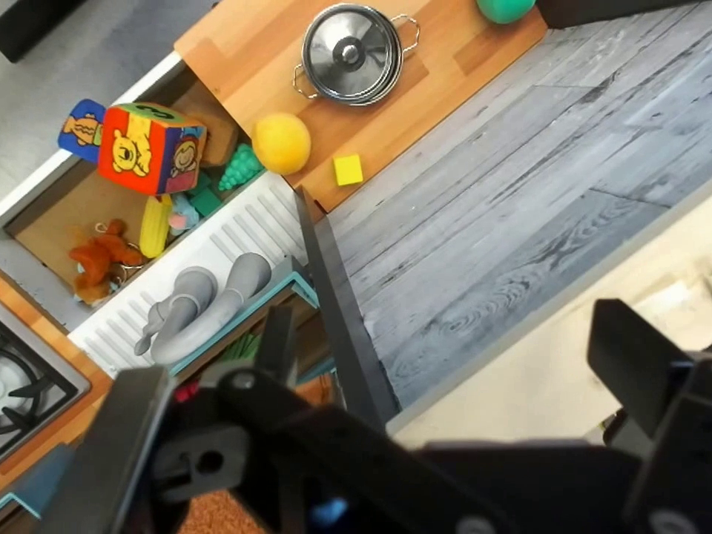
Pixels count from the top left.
Is the surface at (x=423, y=492) nearer than 6.7 inches to the camera or not? Write 1 for yes and 0 for no.
1
Along the viewing direction, how far away is the surface at (x=383, y=113) in inches? Answer in a sentence.
Looking through the camera, the surface at (x=383, y=113) is about 22.9 inches away.
Which is nearer in depth, the surface at (x=363, y=230) or the surface at (x=475, y=449)? Answer in a sentence.
Between the surface at (x=363, y=230) and the surface at (x=475, y=449), the one that comes first in depth is the surface at (x=475, y=449).
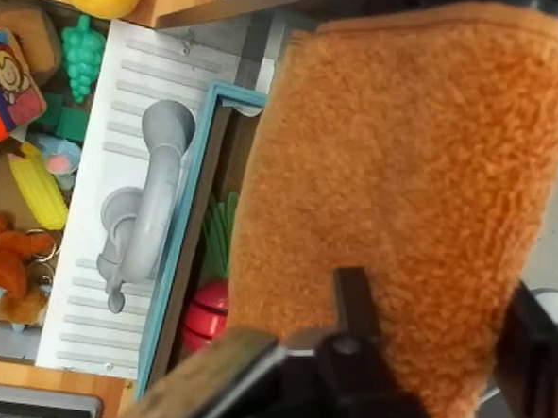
Is the surface at (x=405, y=166) nearer than 2.7 inches to the camera or not? Write 1 for yes and 0 for no.
0
Along the viewing direction, how far away is the surface at (x=419, y=25) in inches? Answer in a sentence.
Looking through the camera, the surface at (x=419, y=25) is about 6.4 inches away.
Which is nearer in depth, the surface at (x=146, y=60) or the surface at (x=401, y=48)? Answer in a sentence.
Between the surface at (x=146, y=60) and the surface at (x=401, y=48), the one that comes first in depth is the surface at (x=401, y=48).
